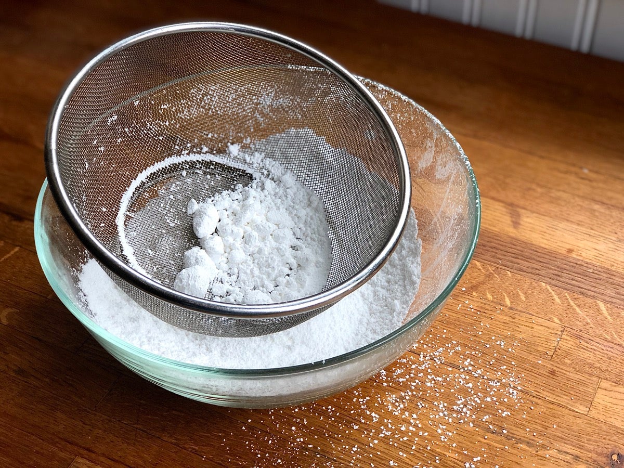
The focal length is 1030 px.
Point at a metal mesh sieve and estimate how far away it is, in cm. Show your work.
Location: (203, 119)
Edges: (48, 140), (407, 182)
Size in the image = sqrt((407 - 48)^2 + (182 - 140)^2) = 361 px
Real size: about 22.7 cm
Distance from the camera = focal length * real size / size in the image = 1030 * 22.7 / 361 = 64.8 cm
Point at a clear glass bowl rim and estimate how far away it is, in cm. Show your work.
Location: (287, 368)
Edges: (87, 328), (471, 253)
Size in the image = sqrt((471 - 87)^2 + (328 - 253)^2) = 391 px
Real size: about 19.3 cm
Distance from the camera = focal length * real size / size in the image = 1030 * 19.3 / 391 = 50.8 cm
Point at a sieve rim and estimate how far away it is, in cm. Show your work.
Location: (181, 296)
Edges: (47, 141), (403, 226)
Size in the image = sqrt((403 - 47)^2 + (226 - 141)^2) = 366 px
Real size: about 19.1 cm
Distance from the camera = focal length * real size / size in the image = 1030 * 19.1 / 366 = 53.8 cm
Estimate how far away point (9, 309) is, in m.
0.597
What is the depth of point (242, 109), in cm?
68.0
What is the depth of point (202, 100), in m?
0.676
